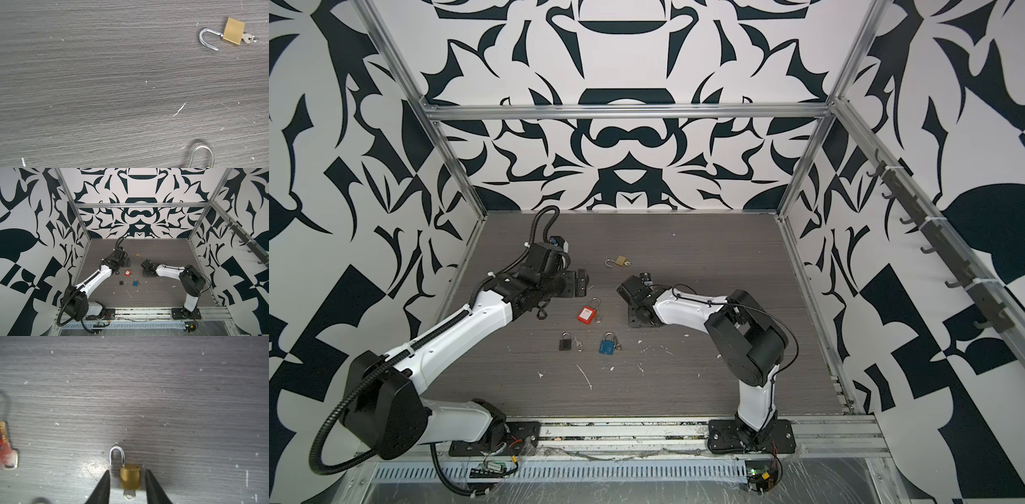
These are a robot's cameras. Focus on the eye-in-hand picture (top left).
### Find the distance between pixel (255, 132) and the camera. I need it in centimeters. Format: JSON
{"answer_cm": 23.5}

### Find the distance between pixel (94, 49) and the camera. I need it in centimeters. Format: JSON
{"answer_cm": 29.0}

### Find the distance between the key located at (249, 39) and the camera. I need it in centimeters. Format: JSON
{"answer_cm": 27.1}

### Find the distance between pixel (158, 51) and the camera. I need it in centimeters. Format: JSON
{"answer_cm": 28.1}

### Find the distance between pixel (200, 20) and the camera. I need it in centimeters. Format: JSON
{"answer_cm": 29.0}

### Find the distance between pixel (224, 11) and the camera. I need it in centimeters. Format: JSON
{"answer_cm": 29.1}

